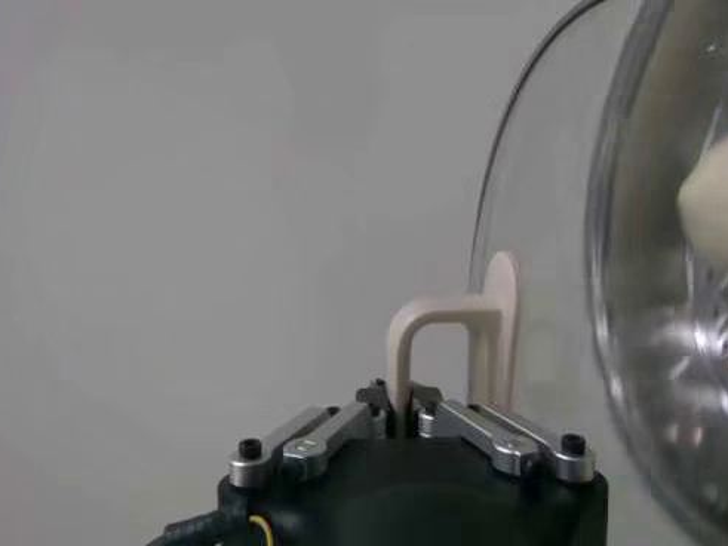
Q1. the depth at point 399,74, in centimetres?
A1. 50 centimetres

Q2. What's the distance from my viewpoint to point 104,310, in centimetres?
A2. 54 centimetres

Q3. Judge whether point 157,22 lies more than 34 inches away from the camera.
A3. Nope

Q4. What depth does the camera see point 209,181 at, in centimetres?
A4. 52 centimetres

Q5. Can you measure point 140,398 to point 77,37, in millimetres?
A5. 397 millimetres

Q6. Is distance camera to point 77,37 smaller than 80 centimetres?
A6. Yep

